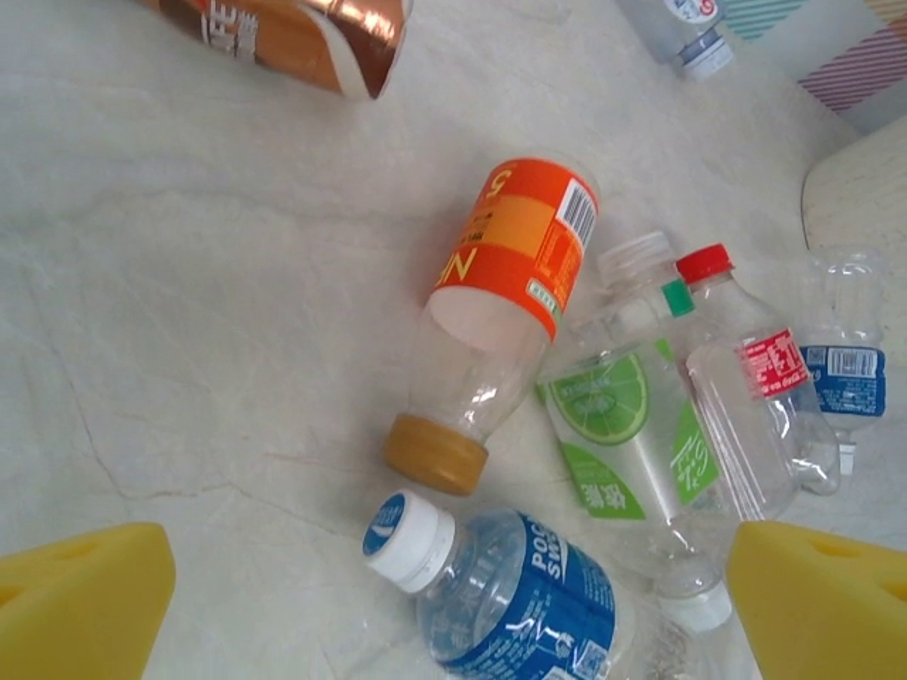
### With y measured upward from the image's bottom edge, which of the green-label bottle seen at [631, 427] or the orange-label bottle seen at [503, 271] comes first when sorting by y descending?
the orange-label bottle

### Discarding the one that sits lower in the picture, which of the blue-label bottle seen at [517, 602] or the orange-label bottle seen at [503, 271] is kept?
the orange-label bottle

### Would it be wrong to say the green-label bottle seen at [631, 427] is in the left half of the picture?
yes

